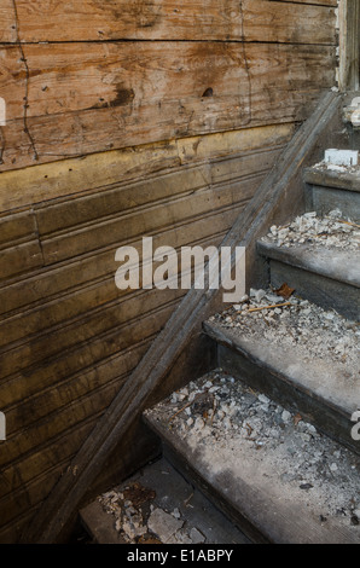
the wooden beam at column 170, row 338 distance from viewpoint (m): 1.52
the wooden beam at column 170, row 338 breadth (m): 0.07
